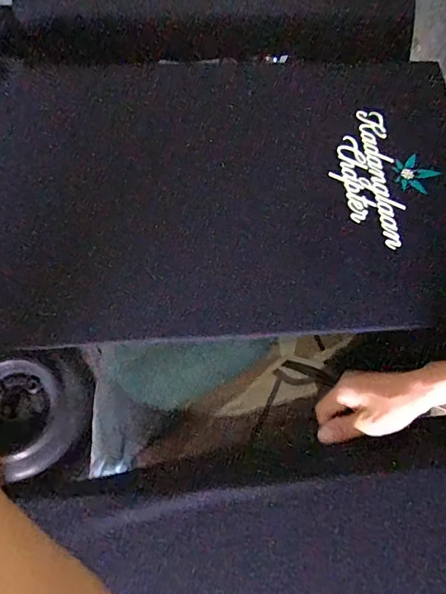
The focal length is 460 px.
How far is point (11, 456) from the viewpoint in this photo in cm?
93.3

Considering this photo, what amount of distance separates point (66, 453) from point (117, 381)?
31.8 cm

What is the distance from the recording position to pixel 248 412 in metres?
0.666

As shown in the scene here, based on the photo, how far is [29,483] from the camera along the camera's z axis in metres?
0.931

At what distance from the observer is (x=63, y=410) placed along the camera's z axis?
0.995m

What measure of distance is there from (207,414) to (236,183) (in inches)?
13.00

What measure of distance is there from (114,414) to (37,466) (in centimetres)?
29.9

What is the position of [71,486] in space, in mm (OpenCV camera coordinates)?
(-294, 368, 954)

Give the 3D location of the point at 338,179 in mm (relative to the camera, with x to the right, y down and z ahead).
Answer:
(153, -157, 576)

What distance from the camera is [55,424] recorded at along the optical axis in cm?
98.2

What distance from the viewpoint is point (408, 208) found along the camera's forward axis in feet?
1.855

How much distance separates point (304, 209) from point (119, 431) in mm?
452

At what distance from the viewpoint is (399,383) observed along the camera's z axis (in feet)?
1.607

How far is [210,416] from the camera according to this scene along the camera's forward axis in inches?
26.55

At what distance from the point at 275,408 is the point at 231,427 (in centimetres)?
6.8

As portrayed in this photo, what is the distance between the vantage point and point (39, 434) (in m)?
0.967

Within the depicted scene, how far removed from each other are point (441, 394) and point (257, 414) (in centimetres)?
26.7

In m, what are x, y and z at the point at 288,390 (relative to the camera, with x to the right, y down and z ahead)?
(0.100, 0.131, 0.679)
